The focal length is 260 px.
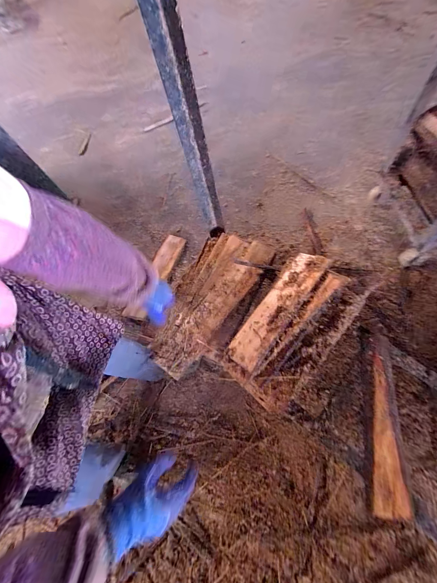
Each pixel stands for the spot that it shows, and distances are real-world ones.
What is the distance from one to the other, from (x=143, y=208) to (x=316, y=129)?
3.860 feet

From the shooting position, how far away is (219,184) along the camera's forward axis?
5.132ft

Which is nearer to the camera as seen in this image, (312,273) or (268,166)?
(312,273)

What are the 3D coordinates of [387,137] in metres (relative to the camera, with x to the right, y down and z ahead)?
(0.990, -0.905, 1.447)

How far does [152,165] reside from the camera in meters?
1.709

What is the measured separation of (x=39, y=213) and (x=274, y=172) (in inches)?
56.95

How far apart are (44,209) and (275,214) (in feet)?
4.135

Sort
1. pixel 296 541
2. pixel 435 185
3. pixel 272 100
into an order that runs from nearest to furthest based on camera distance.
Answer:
pixel 296 541
pixel 435 185
pixel 272 100

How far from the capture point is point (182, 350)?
0.877 metres

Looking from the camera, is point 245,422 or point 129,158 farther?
point 129,158

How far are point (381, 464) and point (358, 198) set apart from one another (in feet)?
4.001

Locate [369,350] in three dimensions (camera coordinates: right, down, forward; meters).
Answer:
(0.524, 0.200, 0.878)

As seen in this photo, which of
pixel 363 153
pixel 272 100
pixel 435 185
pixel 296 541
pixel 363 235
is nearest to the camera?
pixel 296 541

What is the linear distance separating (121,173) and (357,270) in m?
1.561

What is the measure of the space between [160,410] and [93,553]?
80.2cm

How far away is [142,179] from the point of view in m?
1.684

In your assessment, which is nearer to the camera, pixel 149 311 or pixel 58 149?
pixel 149 311

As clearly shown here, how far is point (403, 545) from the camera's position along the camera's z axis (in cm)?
85.3

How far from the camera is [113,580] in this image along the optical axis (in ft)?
3.116

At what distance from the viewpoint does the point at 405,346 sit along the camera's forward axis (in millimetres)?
1067

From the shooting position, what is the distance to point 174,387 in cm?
115.1

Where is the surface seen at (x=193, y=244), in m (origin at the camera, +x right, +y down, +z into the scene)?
(-0.130, -0.255, 1.401)

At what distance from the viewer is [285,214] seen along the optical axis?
1395 mm
